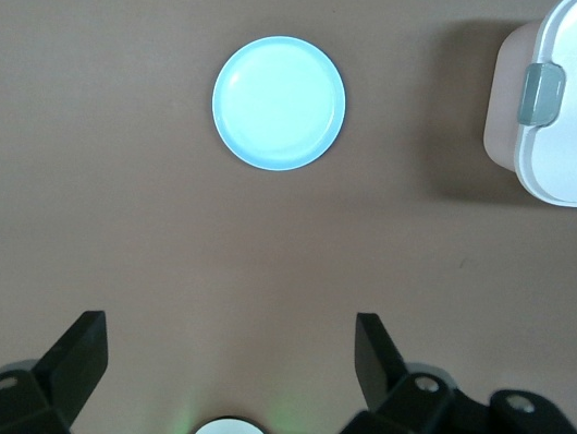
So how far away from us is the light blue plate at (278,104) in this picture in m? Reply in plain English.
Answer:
It's roughly 0.600 metres from the lens.
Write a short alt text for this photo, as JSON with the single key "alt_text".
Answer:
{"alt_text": "Overhead view of a light blue round plate and a lidded white container on a plain surface, with black gripper fingers at the bottom edge."}
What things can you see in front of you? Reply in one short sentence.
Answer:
I see a light blue round plate, part of a white container with a grey clasp, my black gripper fingers, and part of a white rounded object at the bottom edge.
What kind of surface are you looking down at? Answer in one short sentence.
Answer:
It is a plain, smooth, greyish-beige surface.
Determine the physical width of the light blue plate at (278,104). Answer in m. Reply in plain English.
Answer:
Around 0.187 metres, I'd say.
